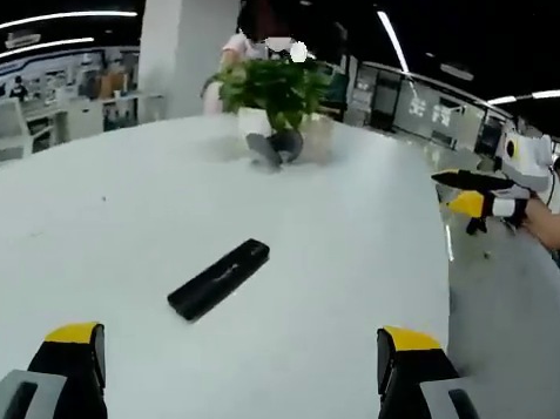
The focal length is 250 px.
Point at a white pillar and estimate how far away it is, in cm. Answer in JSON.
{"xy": [186, 38], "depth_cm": 231.9}
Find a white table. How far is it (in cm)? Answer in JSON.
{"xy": [92, 220], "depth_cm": 36.4}
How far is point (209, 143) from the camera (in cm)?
77.5
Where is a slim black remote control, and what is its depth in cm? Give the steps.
Position in the image: (217, 279)
Edges: (211, 265), (231, 293)
Size in pixels = √((231 − 211)² + (293 − 265)²) = 34 px
Physical size ≈ 4.0 cm
Depth = focal length × physical size / size in pixels = 250 × 4.0 / 34 = 29.4 cm
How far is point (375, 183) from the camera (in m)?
0.61
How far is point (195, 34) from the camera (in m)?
2.37
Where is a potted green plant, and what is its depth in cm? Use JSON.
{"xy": [274, 90], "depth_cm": 61.8}
